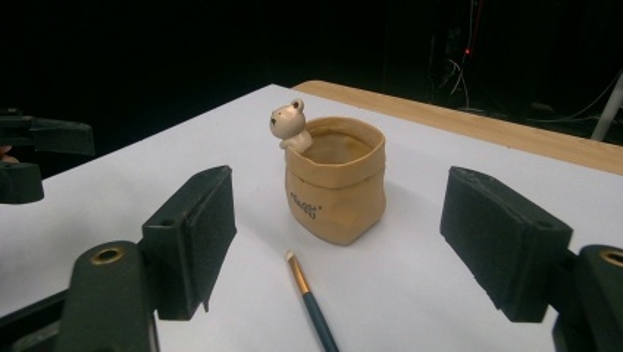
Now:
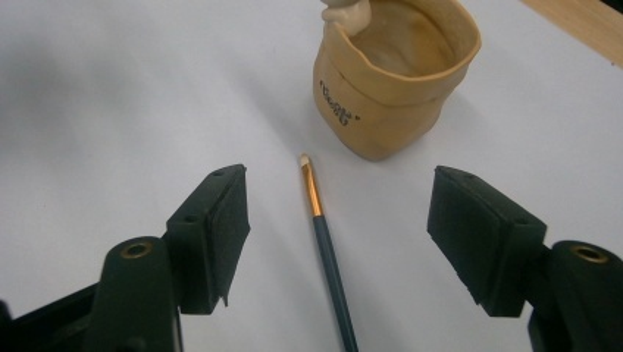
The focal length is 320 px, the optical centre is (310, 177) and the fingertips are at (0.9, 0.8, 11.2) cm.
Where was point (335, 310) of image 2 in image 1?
out of view
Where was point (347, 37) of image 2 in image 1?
[298, 153]
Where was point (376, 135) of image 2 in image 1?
[338, 217]
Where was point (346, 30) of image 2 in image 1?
[296, 149]
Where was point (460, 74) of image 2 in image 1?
[380, 157]
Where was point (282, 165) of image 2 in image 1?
[272, 263]
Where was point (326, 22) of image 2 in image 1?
[284, 150]
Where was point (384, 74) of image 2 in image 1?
[324, 166]
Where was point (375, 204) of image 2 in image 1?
[354, 276]
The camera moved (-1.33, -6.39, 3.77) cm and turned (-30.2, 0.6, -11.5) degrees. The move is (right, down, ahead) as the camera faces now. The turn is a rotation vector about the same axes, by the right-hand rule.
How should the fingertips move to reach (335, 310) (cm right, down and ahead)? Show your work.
Same point in image 1: out of view, so can't triangulate
Depth by eye ≈ 16.8 cm
Right of the camera = (x − centre x) × depth ÷ focal length = (335 − 310) × 16.8 ÷ 320 = 1.3 cm
Down from the camera = (y − centre y) × depth ÷ focal length = (310 − 177) × 16.8 ÷ 320 = 7.0 cm
Offset = (right, down, depth) − fingertips = (1.3, 7.0, 16.8) − (0.9, 0.8, 11.2) = (0.4, 6.2, 5.6) cm
Between the fingers? no
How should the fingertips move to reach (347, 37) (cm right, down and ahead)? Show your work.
Same point in image 1: (298, 153)
Lens distortion: small
With the camera's turn undone = (298, 153) rotated by (30.2, -0.6, 11.5) degrees = (317, -44)
Shift in y = -44 − 37 = -81 px
Pixels from centre = -44 − 177 = -221 px
Depth = (focal length × move down − pixels from centre × move ahead) ÷ shift = (320 × (-6.39) − (-221) × 3.77) ÷ (-81) = (-2044.8 − (-833.17)) ÷ (-81) = -1211.63 ÷ (-81) = 15.0 cm
Right of the camera = (x − centre x) × depth ÷ focal length = (347 − 310) × 15.0 ÷ 320 = 1.7 cm
Down from the camera = (y − centre y) × depth ÷ focal length = (37 − 177) × 15.0 ÷ 320 = -6.6 cm
Offset = (right, down, depth) − fingertips = (1.7, -6.6, 15.0) − (0.9, 0.8, 11.2) = (0.8, -7.4, 3.8) cm
Between the fingers? no
